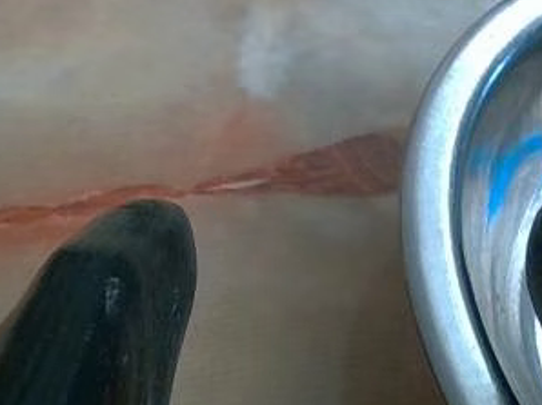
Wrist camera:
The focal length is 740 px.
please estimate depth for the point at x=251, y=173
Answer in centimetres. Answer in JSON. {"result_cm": 15.4}
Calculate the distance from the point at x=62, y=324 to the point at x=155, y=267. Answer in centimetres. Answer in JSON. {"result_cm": 1.9}
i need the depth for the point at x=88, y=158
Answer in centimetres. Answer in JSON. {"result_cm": 15.6}
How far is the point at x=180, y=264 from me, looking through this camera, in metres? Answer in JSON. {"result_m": 0.102}
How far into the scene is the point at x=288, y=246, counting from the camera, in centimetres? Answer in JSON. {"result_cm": 14.4}
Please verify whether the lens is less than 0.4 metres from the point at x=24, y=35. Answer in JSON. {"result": true}
